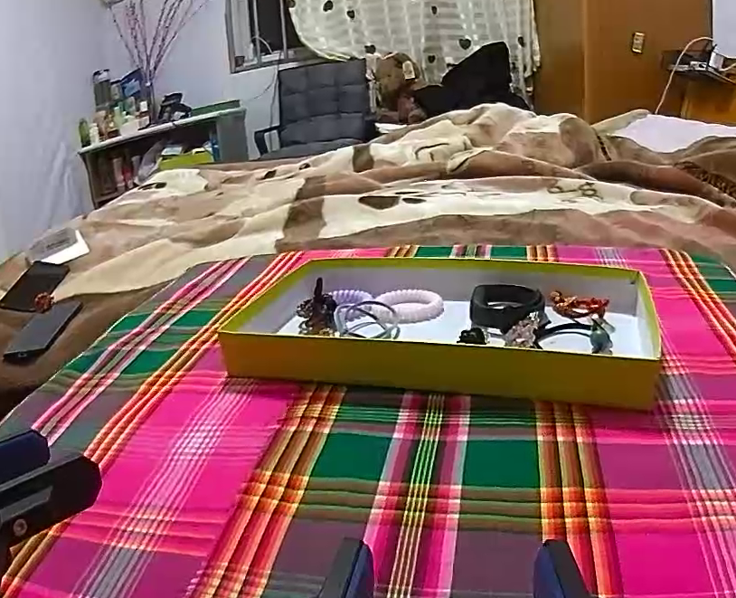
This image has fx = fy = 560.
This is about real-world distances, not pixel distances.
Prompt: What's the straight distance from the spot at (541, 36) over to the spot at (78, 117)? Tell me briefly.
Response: The spot at (541, 36) and the spot at (78, 117) are 2.21m apart.

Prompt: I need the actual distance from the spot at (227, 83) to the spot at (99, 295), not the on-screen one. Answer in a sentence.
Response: Measured point to point, the spot at (227, 83) and the spot at (99, 295) are 2.25m apart.

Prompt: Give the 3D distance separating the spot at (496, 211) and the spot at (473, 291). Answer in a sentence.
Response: distance from the spot at (496, 211) to the spot at (473, 291) is roughly 0.53m

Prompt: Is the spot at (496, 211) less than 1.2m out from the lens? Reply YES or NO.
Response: YES

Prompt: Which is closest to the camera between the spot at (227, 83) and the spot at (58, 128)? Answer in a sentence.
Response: Looking at the spot at (227, 83) and the spot at (58, 128), the camera sits closer to the spot at (58, 128).

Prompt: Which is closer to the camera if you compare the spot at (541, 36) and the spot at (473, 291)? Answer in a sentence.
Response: Of the two, the spot at (541, 36) and the spot at (473, 291), the one nearest the camera is the spot at (473, 291).

